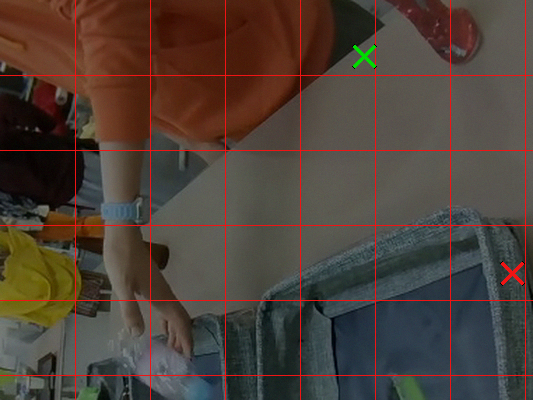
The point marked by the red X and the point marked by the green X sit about thirty-eight centimetres from each other.
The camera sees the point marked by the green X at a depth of sixty-three centimetres.
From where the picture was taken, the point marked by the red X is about thirty-three centimetres away.
